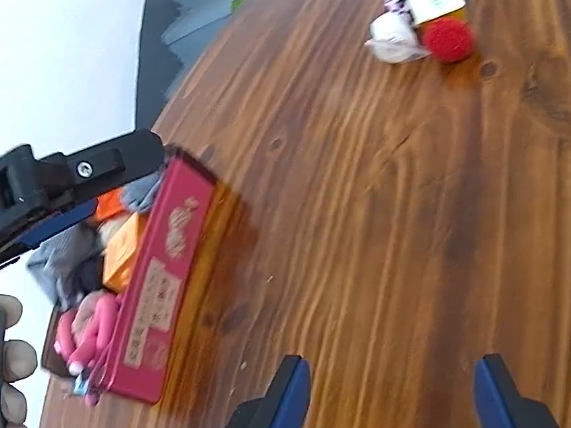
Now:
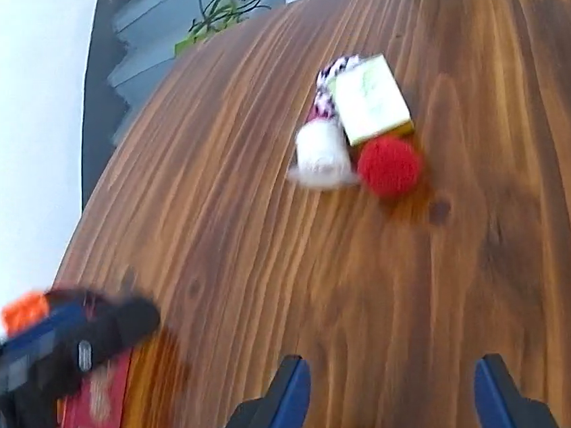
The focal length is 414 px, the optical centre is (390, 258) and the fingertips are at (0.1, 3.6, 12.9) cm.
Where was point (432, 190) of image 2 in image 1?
[482, 57]
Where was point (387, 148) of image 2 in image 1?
[447, 24]
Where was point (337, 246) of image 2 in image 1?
[405, 96]
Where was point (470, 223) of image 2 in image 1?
[512, 75]
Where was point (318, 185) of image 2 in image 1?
[390, 58]
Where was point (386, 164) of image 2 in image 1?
[446, 37]
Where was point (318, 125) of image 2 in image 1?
[391, 16]
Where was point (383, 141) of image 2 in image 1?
[444, 20]
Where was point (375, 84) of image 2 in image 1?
out of view
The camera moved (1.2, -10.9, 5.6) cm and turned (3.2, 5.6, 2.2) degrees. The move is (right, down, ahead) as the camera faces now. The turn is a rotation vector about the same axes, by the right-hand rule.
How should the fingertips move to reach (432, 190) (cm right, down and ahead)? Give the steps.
Match in image 1: (482, 57)
Lens distortion: too large to triangulate
Depth by eye ≈ 27.7 cm
Right of the camera = (x - centre x) * depth / focal length = (432 - 390) * 27.7 / 414 = 2.8 cm
Down from the camera = (y - centre y) * depth / focal length = (190 - 258) * 27.7 / 414 = -4.5 cm
From the fingertips = (right, down, depth) - fingertips = (2.8, -4.5, 27.7) - (0.1, 3.6, 12.9) = (2.7, -8.1, 14.8) cm
Would the fingertips close on that exact spot? no
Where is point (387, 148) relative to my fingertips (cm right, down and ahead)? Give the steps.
Match in image 1: (447, 24)
Lens distortion: too large to triangulate
Depth by eye ≈ 26.2 cm
Right of the camera ≈ -0.1 cm
Down from the camera ≈ -7.1 cm
From the fingertips = (right, down, depth) - fingertips = (-0.1, -7.1, 26.2) - (0.1, 3.6, 12.9) = (-0.2, -10.7, 13.3) cm
Would the fingertips close on that exact spot? no
